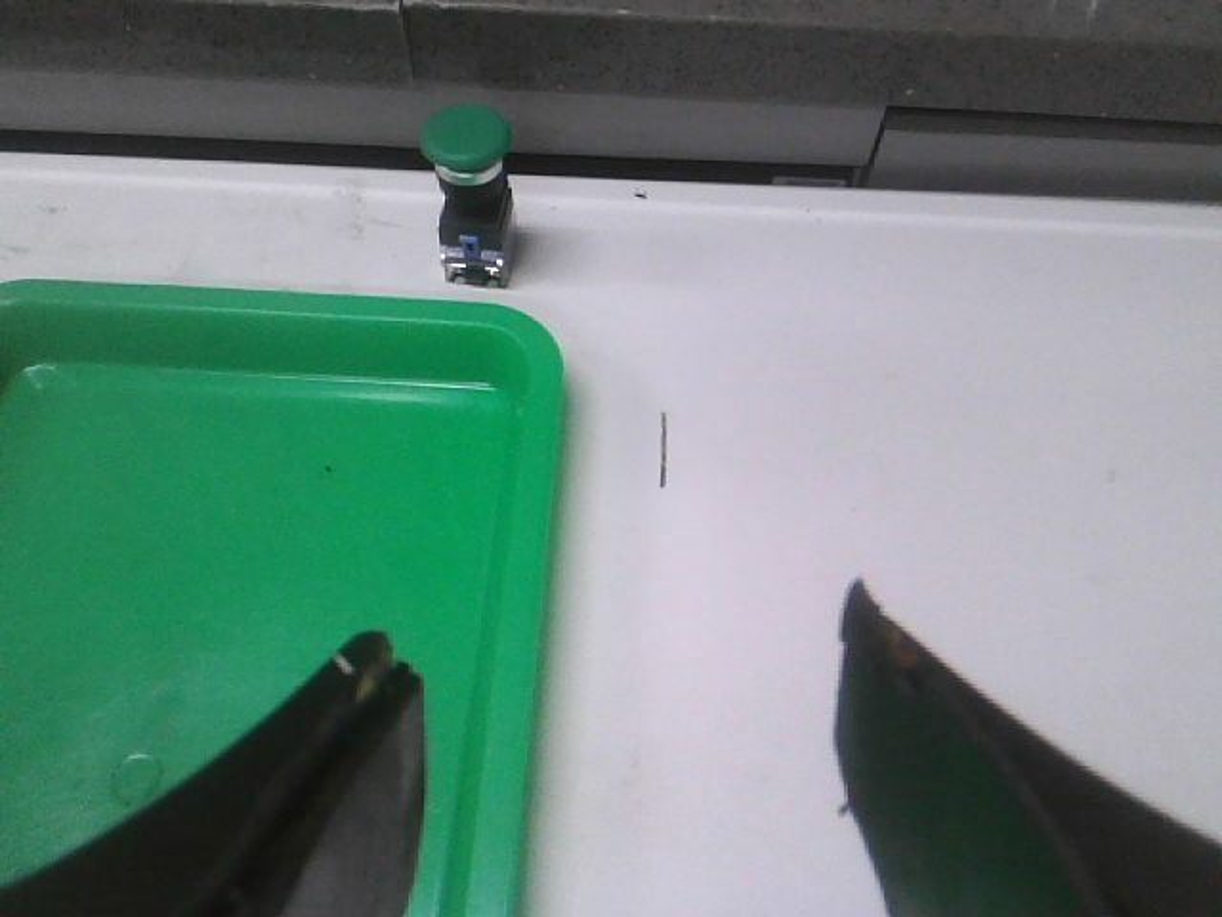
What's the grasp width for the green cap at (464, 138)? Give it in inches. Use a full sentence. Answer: The physical width of the green cap at (464, 138) comes out to 1.4 inches.
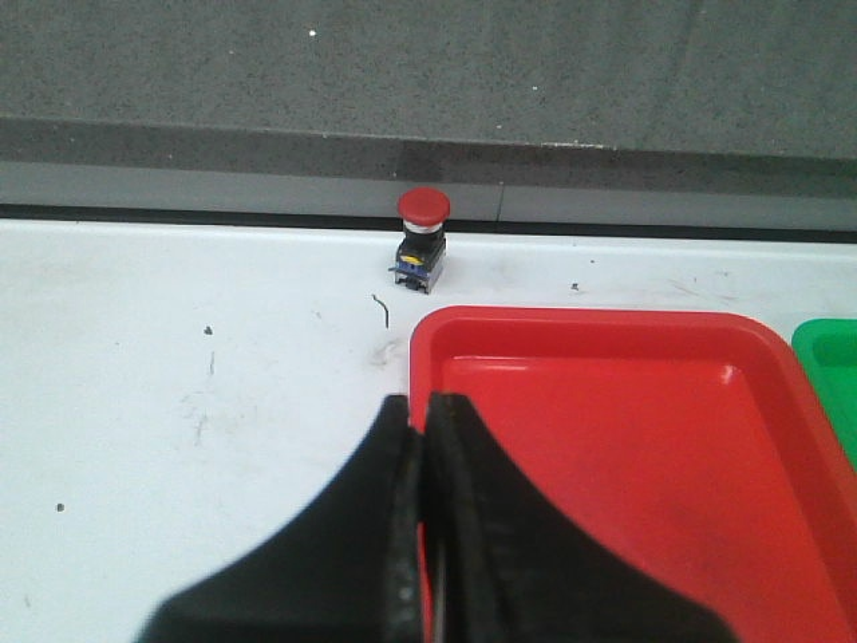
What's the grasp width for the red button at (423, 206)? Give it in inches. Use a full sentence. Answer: The physical width of the red button at (423, 206) comes out to 1.4 inches.
